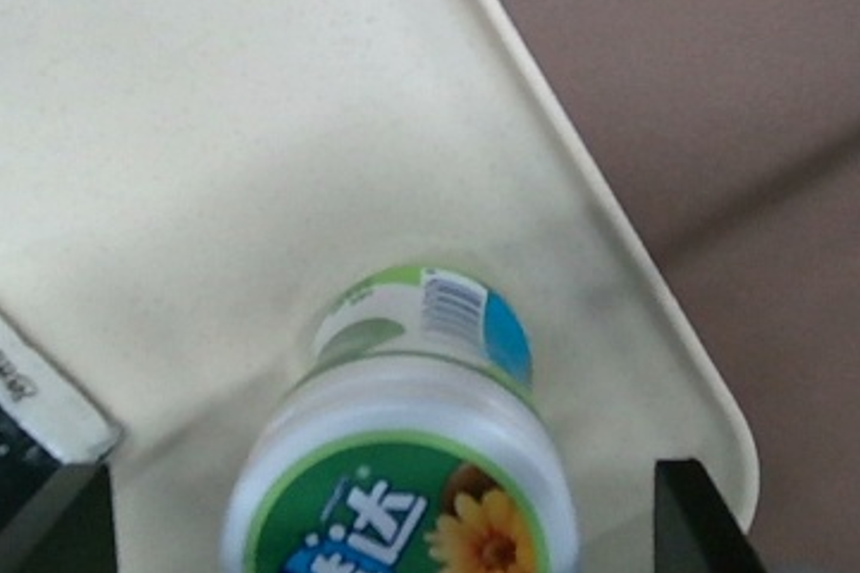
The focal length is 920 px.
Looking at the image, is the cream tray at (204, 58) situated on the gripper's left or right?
Left
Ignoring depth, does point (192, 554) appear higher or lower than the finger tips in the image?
Lower
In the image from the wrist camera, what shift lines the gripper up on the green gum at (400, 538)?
0.1 in right / 0.0 in down
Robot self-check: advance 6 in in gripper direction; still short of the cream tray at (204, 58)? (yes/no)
No
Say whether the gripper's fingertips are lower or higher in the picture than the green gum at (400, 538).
Higher
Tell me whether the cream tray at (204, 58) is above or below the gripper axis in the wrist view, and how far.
2.7 in up
